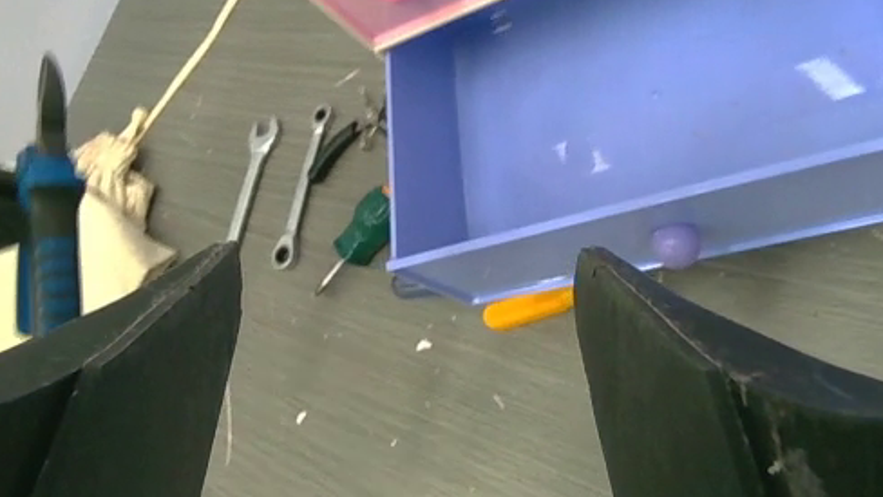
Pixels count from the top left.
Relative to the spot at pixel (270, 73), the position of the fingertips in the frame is lower.
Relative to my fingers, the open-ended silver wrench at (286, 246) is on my left.
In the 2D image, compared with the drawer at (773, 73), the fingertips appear lower.
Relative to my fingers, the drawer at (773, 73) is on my right.
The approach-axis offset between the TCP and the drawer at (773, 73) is 156 mm.
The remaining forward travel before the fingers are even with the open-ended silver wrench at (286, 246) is 230 mm.
